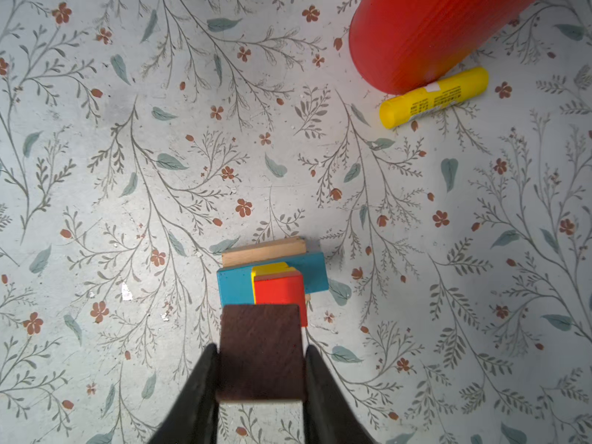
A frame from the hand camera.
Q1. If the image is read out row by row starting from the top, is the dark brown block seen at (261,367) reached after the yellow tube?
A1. Yes

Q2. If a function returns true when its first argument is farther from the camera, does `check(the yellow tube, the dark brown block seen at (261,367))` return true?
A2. Yes

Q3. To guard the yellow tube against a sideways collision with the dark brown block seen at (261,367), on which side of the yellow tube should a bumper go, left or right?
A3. Left

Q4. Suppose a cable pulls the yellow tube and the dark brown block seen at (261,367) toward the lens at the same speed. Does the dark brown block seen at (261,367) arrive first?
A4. Yes

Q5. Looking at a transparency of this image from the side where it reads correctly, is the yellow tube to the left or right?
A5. Right

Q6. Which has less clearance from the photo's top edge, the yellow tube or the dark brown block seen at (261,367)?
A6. The yellow tube

